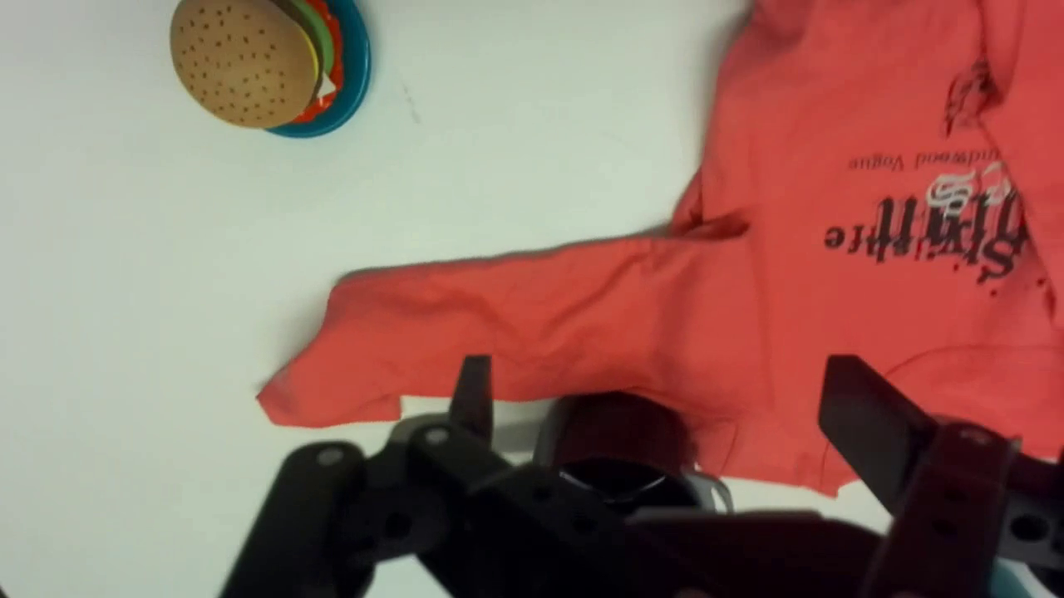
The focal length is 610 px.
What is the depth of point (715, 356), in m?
0.41
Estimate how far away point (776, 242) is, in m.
0.37
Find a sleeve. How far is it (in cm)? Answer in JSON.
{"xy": [618, 314], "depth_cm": 39.8}
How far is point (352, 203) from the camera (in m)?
0.39
